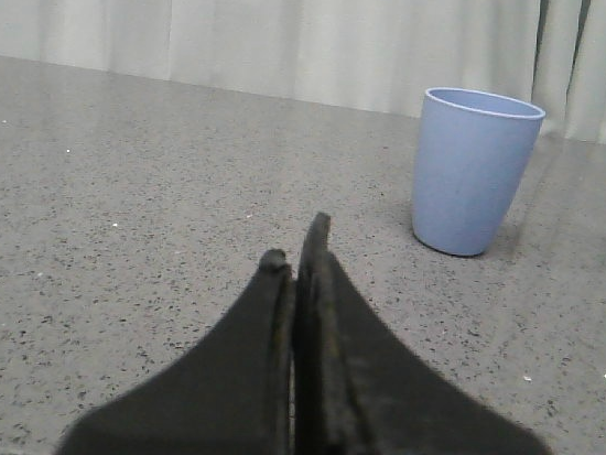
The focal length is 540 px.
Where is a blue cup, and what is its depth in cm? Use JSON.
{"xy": [476, 134], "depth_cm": 33.6}
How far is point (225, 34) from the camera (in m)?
0.753
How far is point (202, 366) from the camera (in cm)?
7.3
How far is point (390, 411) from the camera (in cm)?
6.4
